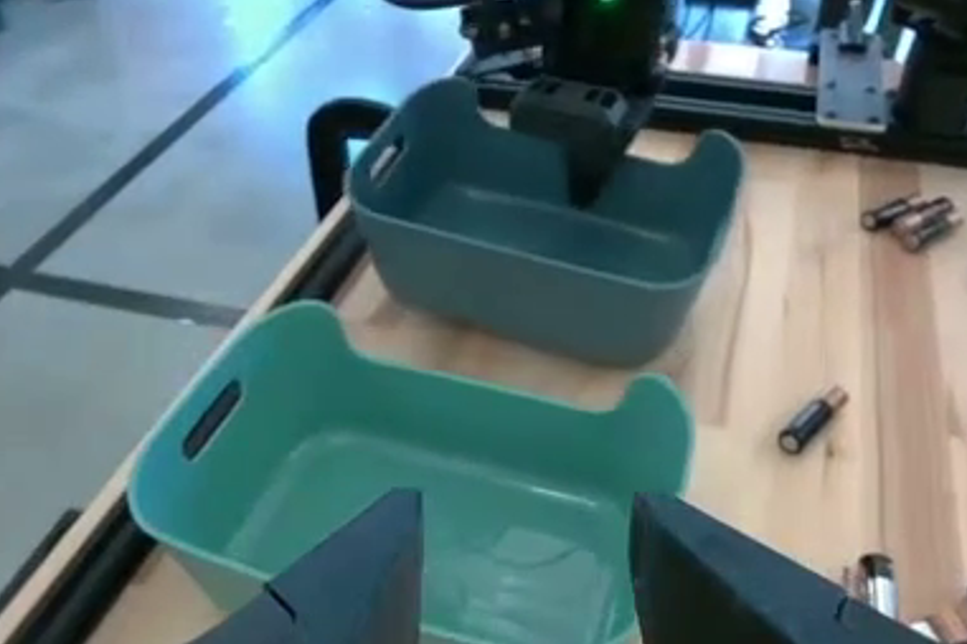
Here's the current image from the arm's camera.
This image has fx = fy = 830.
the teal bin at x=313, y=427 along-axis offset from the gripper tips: 295 mm
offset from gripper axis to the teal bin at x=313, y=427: left: 87 mm, down: 108 mm
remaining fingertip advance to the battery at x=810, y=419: 291 mm
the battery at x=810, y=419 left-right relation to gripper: right
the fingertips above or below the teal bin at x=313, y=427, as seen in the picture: below
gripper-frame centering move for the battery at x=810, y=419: right: 168 mm, down: 102 mm
